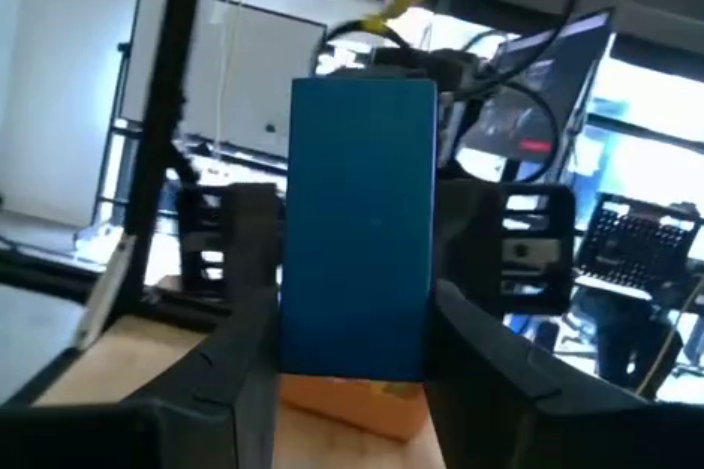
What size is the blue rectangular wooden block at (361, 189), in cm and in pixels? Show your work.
True size ≈ 5.8 cm
Opposite edges: (350, 377), (369, 78)
Size in the image = √((369 - 350)² + (377 - 78)²) = 300 px
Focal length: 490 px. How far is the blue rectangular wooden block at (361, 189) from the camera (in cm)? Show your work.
Depth = focal length × true size / size in the image = 490 × 5.8 / 300 = 9.5 cm
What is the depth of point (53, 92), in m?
3.352
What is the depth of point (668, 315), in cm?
235.8
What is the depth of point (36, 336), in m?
2.105
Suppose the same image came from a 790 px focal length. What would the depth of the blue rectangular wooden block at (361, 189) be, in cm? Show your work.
Depth = focal length × true size / size in the image = 790 × 5.8 / 300 = 15.3 cm
